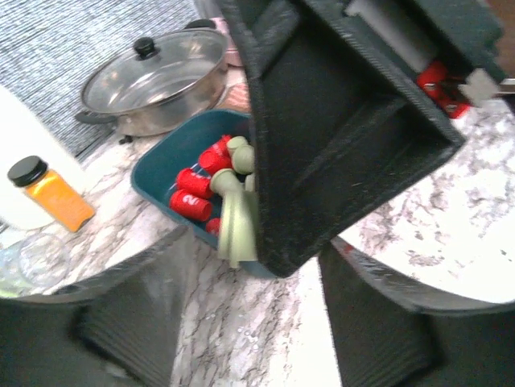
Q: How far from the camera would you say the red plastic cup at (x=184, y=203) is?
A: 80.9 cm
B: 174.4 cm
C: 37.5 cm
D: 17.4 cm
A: C
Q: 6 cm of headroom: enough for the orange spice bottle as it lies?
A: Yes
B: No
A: B
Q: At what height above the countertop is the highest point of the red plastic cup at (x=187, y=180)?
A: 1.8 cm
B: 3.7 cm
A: B
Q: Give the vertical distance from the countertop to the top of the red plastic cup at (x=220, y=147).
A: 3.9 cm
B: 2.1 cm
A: A
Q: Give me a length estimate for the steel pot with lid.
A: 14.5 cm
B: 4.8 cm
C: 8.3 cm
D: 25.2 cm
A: D
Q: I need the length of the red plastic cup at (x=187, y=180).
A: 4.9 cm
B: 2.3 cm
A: A
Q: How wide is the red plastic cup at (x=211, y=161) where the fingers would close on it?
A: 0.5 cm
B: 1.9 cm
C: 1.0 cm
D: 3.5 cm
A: D
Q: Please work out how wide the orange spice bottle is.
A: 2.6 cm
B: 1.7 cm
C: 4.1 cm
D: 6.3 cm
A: C
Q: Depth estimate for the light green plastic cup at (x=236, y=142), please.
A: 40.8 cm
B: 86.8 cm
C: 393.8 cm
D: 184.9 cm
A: A
